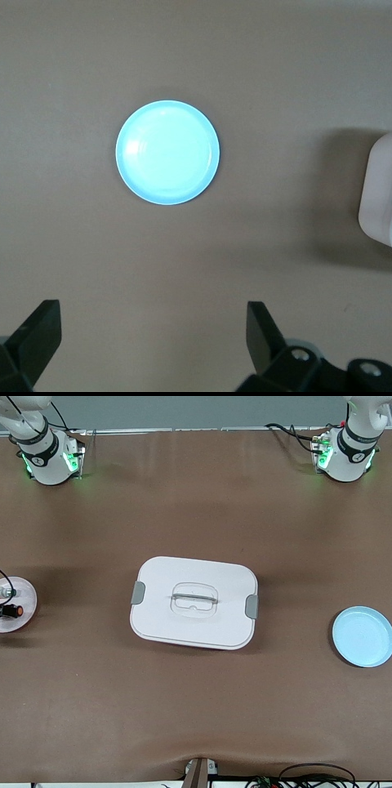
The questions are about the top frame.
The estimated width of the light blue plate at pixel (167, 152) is 187 mm.
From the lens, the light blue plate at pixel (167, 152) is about 579 mm away.
